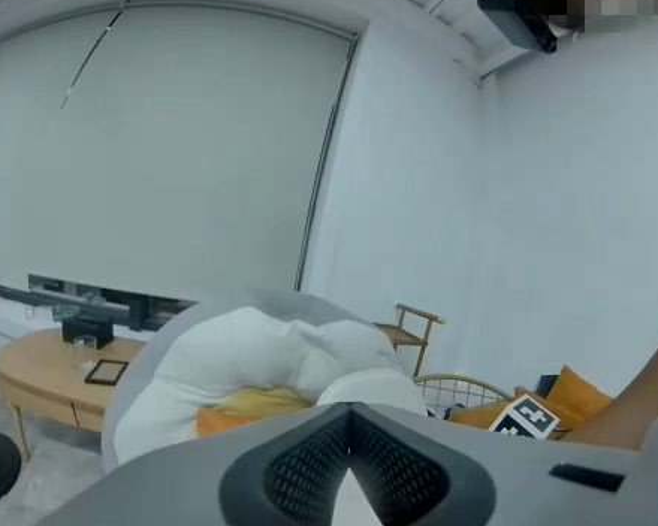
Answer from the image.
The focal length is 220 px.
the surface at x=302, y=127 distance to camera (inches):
48.7
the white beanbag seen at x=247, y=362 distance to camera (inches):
17.2
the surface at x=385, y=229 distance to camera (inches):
47.2
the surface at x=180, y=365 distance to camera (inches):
15.5
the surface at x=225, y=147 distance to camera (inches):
44.5
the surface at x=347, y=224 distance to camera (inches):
45.1
